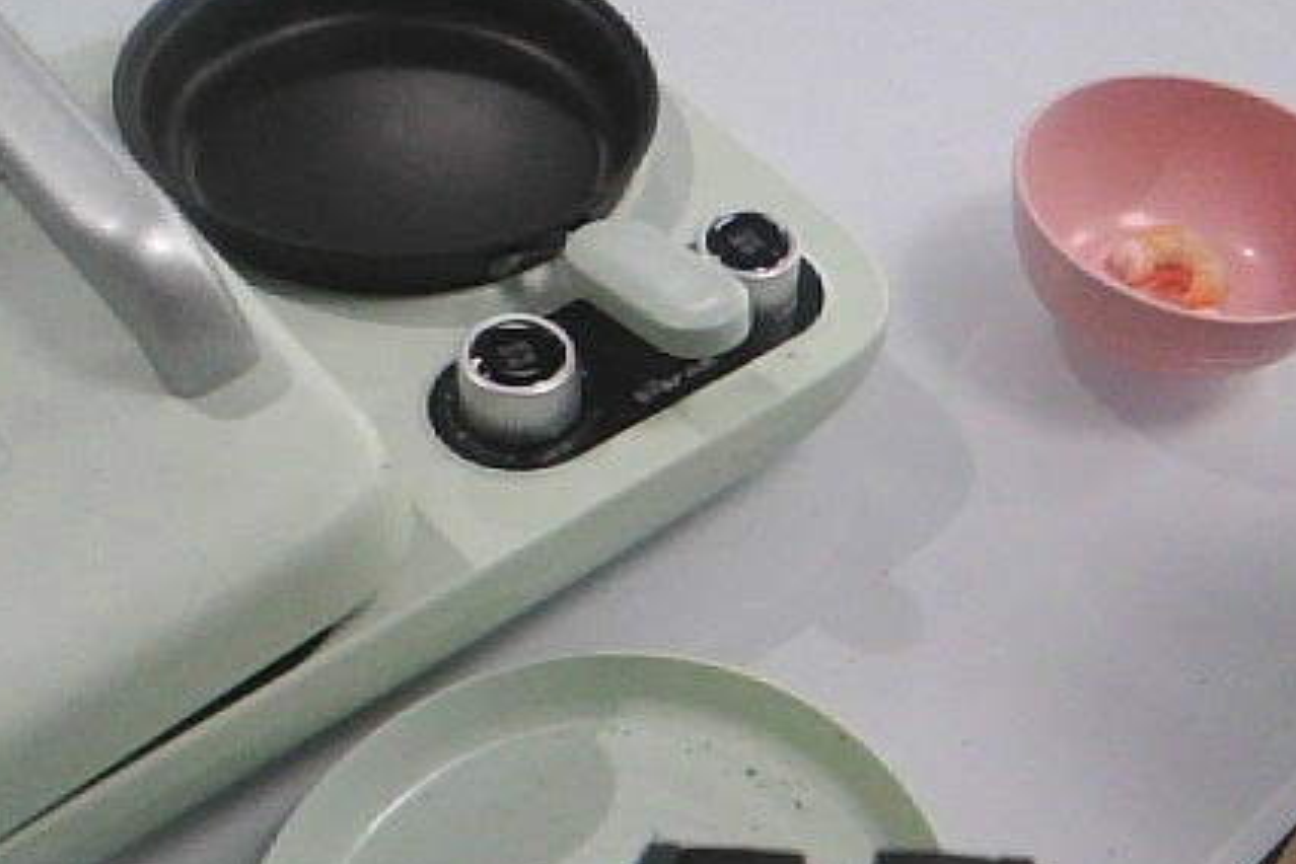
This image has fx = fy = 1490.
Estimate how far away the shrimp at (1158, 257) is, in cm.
57.2
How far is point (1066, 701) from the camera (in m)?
0.47
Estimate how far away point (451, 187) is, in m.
0.49
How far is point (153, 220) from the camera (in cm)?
33.6
